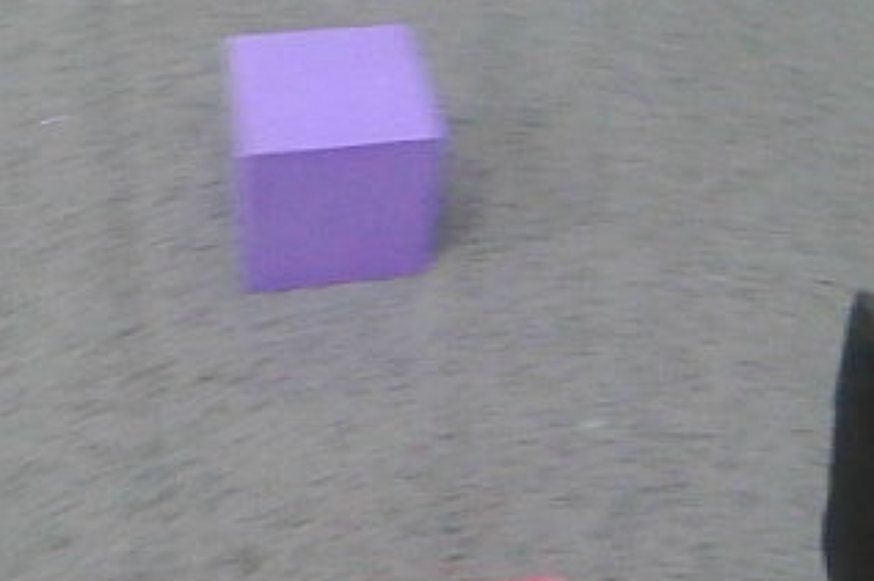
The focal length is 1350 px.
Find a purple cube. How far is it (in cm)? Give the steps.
Position in the image: (340, 133)
Opposite edges: (330, 28), (351, 278)
Size in pixels = √((351 − 330)² + (278 − 28)²) = 251 px
Actual size ≈ 8.2 cm
Depth = focal length × actual size / size in pixels = 1350 × 8.2 / 251 = 44.1 cm
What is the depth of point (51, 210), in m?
0.462
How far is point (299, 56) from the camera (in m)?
0.437
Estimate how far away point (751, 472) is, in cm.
38.7
